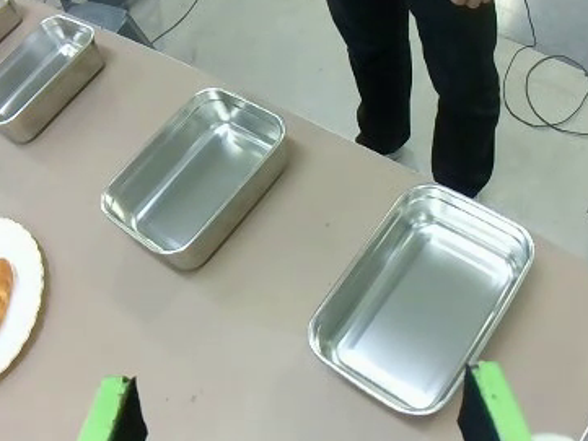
If you measured straight from pixel [181, 336] to pixel [158, 21] with a ruler, what would you get? Answer in centimeters.
200.1
What's nearer the camera in this picture, pixel [274, 410] or pixel [158, 21]?
pixel [274, 410]
Please estimate how far pixel [274, 410] lies from pixel [346, 111]. Answer in centimeters.
142.6
